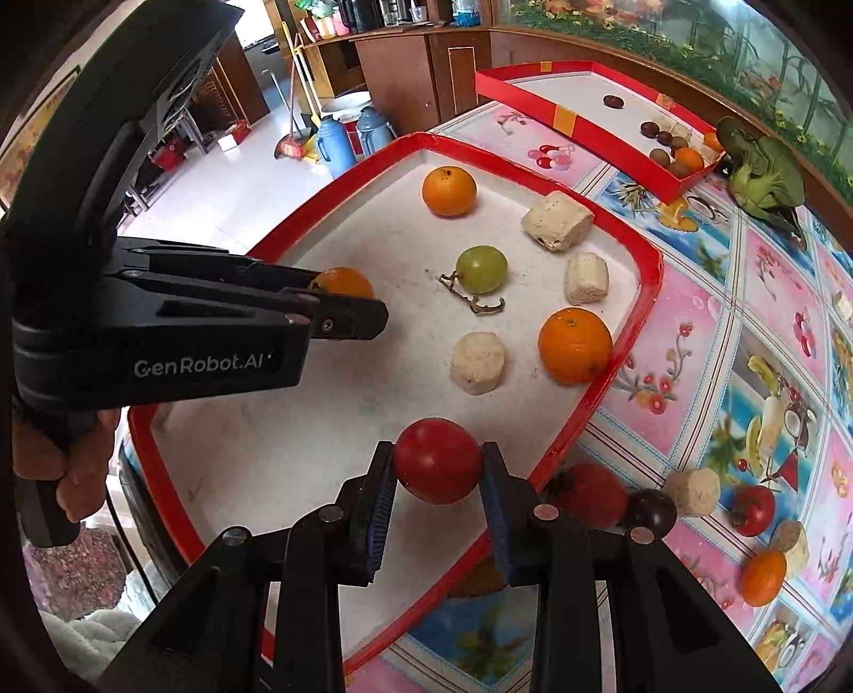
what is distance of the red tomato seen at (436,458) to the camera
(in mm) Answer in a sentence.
The red tomato seen at (436,458) lies at roughly 100 millimetres from the camera.

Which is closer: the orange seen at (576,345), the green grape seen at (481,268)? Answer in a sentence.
The nearer to the camera, of the orange seen at (576,345) and the green grape seen at (481,268), is the orange.

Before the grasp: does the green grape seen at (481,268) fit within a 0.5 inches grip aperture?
No

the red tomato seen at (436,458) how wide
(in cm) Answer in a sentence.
A gripper closing on the red tomato seen at (436,458) needs an opening of about 3.0 centimetres.

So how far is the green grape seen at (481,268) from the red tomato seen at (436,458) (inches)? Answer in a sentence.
The red tomato seen at (436,458) lies at a distance from the green grape seen at (481,268) of about 4.1 inches.

